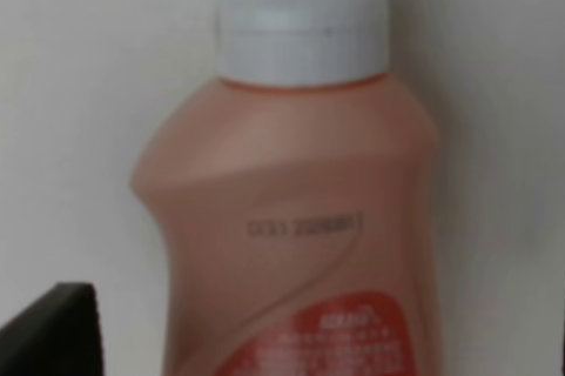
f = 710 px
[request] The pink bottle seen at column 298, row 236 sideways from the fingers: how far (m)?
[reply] 0.006 m to the left
